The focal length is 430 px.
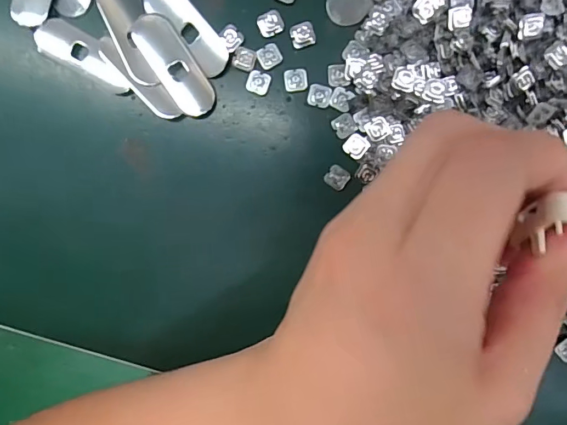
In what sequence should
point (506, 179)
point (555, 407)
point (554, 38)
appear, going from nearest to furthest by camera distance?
point (506, 179) < point (554, 38) < point (555, 407)

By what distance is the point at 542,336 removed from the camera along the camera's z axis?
0.116m

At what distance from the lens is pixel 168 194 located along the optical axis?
21.2 cm

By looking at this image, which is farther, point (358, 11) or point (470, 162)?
point (358, 11)

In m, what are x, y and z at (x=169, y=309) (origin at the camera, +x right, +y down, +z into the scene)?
(-0.056, 0.048, 0.211)

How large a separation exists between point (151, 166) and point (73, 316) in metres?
0.085

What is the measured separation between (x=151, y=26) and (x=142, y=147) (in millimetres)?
56

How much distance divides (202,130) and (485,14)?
0.137 m

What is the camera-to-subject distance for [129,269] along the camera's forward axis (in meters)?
0.214

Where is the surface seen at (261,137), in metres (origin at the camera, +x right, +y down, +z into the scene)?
(-0.010, -0.036, 0.206)

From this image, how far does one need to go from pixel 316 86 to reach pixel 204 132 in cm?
5.8

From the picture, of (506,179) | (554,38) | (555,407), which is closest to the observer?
(506,179)

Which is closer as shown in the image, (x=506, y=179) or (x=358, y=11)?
(x=506, y=179)

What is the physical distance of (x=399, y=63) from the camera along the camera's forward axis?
193mm

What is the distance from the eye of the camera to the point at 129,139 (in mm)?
207

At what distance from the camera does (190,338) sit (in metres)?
0.210

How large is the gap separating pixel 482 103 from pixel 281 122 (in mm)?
92

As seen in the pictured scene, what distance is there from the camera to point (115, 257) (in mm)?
213

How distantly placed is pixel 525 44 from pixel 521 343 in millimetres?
136

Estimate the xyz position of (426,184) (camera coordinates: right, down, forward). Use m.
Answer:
(0.036, -0.007, 0.108)

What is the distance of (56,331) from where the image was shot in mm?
214

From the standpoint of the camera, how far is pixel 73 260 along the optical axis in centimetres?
21.6

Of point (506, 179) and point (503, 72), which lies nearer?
point (506, 179)
